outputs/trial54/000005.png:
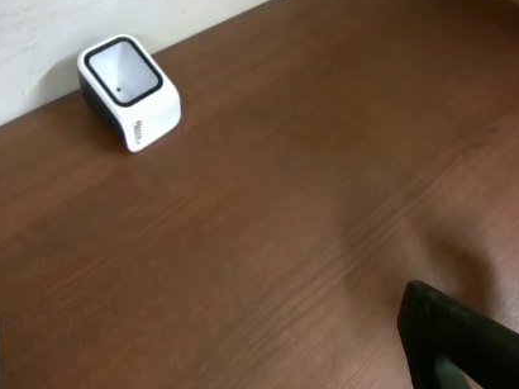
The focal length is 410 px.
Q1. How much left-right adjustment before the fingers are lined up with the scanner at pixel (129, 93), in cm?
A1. left 8.6 centimetres

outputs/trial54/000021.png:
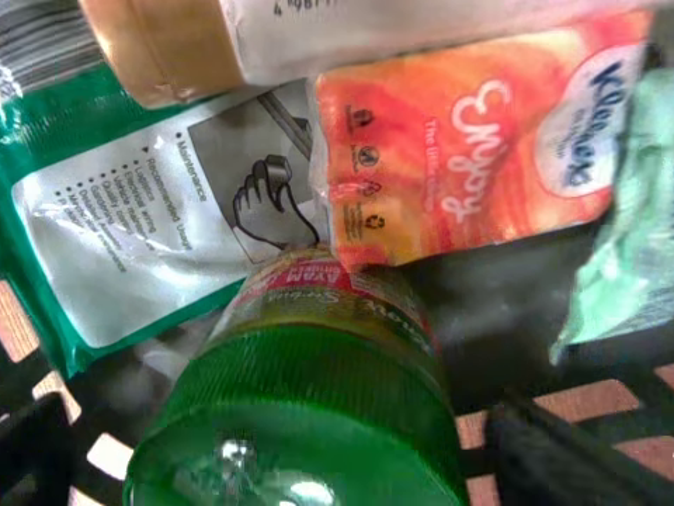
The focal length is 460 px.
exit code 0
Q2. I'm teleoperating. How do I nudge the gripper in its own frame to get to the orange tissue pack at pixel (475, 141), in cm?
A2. right 4.4 centimetres, up 5.0 centimetres and forward 3.1 centimetres

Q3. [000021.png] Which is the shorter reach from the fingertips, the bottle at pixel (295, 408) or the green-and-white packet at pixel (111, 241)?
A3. the bottle

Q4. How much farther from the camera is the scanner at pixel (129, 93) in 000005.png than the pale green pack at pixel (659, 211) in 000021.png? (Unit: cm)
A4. 40.0 centimetres

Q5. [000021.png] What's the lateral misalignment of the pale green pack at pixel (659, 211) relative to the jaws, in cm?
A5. right 8.6 centimetres

